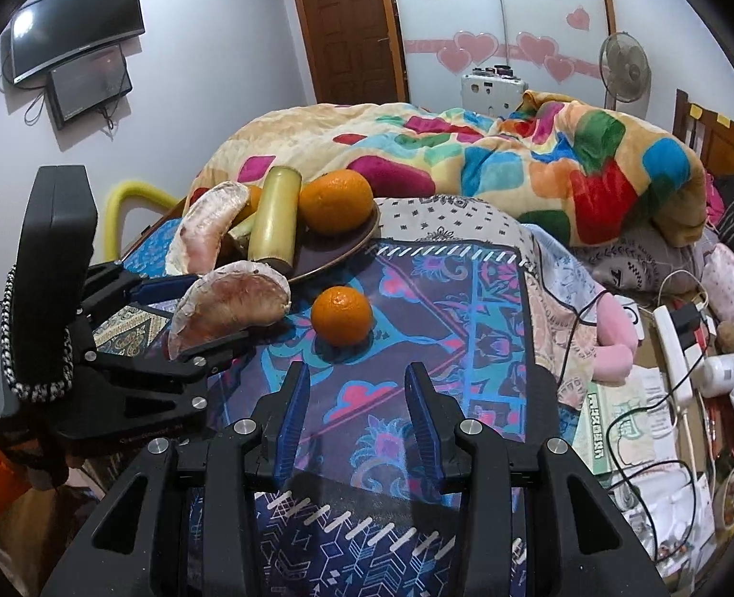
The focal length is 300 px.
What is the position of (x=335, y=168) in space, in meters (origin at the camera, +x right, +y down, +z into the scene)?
(-0.053, -0.227, 0.481)

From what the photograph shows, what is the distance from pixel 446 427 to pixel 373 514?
0.219 feet

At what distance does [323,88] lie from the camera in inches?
88.16

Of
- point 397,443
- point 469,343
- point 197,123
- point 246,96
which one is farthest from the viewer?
point 246,96

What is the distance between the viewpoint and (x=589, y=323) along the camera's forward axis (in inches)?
13.10

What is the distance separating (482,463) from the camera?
63mm

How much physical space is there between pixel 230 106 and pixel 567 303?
205.2 cm

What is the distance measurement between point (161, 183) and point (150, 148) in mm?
202

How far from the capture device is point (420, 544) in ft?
0.305

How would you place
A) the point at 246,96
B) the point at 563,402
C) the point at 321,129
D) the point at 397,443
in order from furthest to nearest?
the point at 246,96 > the point at 321,129 > the point at 563,402 > the point at 397,443

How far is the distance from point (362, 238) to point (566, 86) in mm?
2074

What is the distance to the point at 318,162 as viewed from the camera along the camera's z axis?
55.2 centimetres

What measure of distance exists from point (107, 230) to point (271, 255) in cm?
127.0

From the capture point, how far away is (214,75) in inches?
49.81

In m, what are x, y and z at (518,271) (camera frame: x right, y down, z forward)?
(0.117, -0.021, 0.208)

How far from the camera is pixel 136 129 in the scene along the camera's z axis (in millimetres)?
904

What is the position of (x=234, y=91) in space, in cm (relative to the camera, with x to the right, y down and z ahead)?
(-86.6, -138.3, 147.3)

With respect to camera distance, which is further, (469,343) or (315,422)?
(469,343)

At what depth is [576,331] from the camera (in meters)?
0.328

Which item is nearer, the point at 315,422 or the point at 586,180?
the point at 315,422

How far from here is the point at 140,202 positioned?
1.046 m

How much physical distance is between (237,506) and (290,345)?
142 mm

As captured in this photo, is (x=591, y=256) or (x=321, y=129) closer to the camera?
(x=591, y=256)
